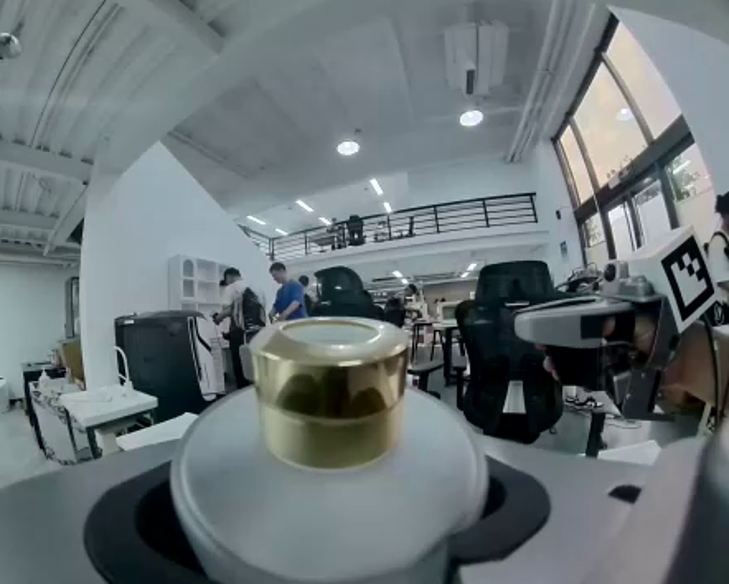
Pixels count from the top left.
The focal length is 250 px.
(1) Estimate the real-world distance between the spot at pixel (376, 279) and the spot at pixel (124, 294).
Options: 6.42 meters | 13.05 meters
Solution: 6.42 meters
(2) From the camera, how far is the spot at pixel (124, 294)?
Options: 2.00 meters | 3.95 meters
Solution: 2.00 meters
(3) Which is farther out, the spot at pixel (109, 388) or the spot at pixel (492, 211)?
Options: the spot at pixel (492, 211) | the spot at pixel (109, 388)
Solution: the spot at pixel (492, 211)
